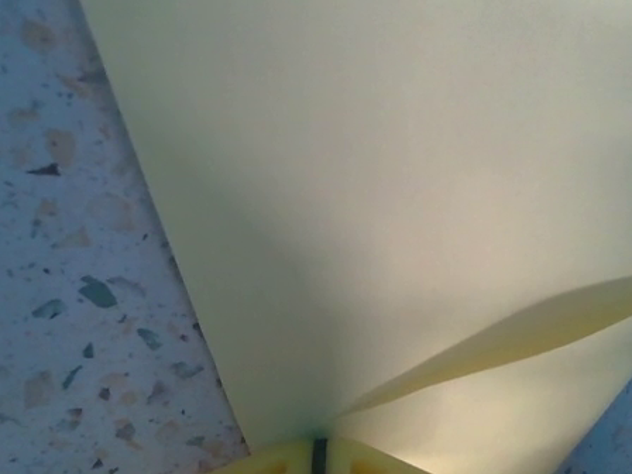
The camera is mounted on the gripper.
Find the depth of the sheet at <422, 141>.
It's 80 mm away.

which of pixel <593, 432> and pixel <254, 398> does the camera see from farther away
My answer is pixel <593, 432>.

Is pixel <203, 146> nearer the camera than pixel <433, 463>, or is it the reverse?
Pixel <203, 146>, by the look of it.

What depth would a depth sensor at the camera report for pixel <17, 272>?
Close to 63 mm.

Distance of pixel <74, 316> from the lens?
I'd estimate 67 mm.

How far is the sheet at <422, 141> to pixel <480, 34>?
It comes to 17 mm.

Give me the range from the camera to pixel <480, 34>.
Its depth is about 79 mm.

